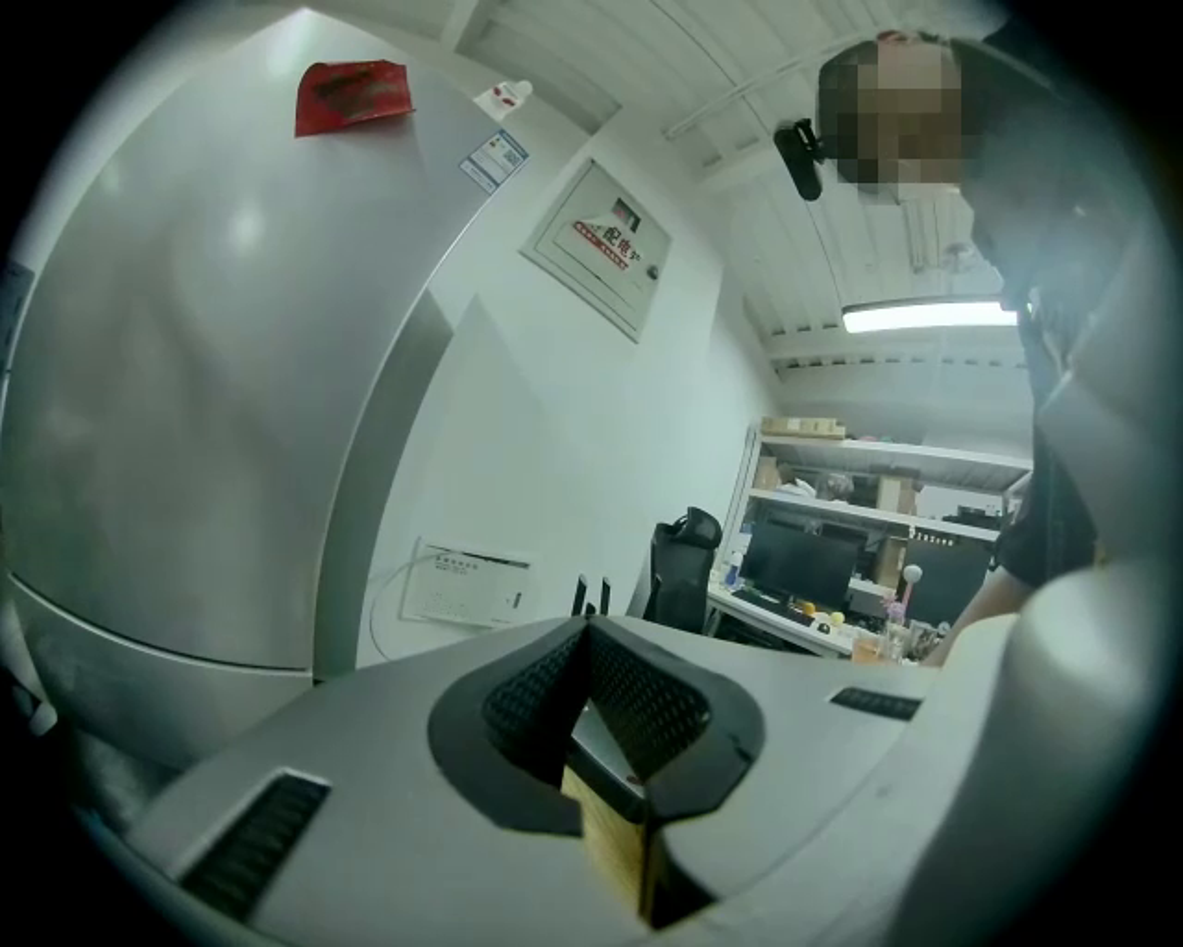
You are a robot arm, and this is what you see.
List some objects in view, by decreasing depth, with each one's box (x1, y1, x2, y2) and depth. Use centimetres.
cardboard box: [752, 457, 782, 490]; 187.5 cm
cardboard box: [762, 416, 847, 438]; 172.6 cm
black computer monitor: [741, 523, 858, 607]; 141.8 cm
white desk: [708, 583, 852, 658]; 130.0 cm
black office chair: [643, 507, 723, 633]; 120.8 cm
grey electrical panel box: [521, 161, 669, 340]; 74.7 cm

